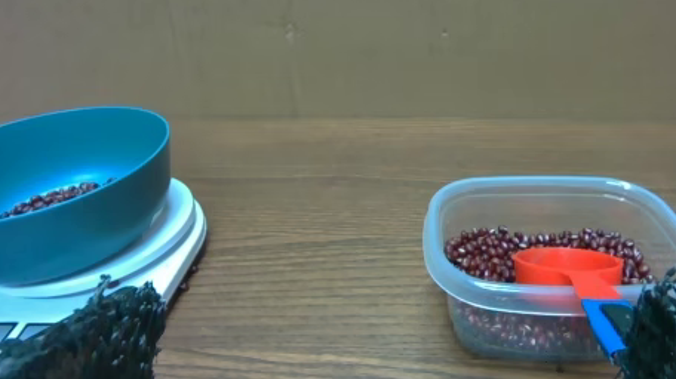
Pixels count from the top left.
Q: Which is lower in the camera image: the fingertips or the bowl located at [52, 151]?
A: The fingertips
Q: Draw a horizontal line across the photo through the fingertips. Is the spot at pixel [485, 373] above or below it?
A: Below
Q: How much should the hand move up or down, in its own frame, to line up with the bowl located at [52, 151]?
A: Down by 0.106 meters
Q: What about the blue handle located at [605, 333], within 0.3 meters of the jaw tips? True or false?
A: True
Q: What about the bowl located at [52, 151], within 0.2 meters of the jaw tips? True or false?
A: False
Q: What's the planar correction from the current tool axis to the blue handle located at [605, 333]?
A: Right by 0.084 meters; down by 0.083 meters
